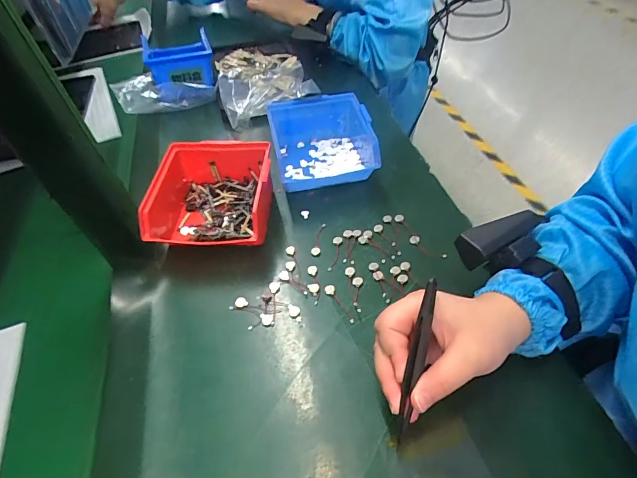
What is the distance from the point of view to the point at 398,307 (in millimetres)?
274

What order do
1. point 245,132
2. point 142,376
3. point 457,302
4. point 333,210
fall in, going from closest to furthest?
point 457,302 → point 142,376 → point 333,210 → point 245,132

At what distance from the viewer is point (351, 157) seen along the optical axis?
509 millimetres

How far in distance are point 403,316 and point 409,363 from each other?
3.2 cm

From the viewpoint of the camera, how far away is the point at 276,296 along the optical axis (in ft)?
1.226

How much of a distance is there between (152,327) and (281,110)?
307 millimetres

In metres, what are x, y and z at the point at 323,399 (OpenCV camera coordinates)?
(0.005, 0.133, 0.312)

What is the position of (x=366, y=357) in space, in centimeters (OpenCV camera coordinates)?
(4.2, 10.4, 33.1)

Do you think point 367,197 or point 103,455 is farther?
point 367,197

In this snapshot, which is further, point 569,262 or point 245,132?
point 245,132

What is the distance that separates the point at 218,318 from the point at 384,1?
533 mm

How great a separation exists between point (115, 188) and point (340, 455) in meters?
0.297

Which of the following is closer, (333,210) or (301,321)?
(301,321)

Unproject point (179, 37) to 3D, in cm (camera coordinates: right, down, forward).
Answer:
(-33.9, -49.3, 92.1)

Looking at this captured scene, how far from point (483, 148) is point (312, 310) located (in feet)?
4.171

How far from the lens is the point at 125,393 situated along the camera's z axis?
12.38 inches

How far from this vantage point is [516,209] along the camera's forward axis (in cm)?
132.0

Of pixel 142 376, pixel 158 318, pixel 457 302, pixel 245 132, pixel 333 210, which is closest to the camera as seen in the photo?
pixel 457 302

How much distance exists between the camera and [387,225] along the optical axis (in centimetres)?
42.7

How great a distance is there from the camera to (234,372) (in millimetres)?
326

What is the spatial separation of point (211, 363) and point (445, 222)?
288 millimetres

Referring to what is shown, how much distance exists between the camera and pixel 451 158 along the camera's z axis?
4.845 ft

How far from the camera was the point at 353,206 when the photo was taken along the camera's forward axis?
45.3cm
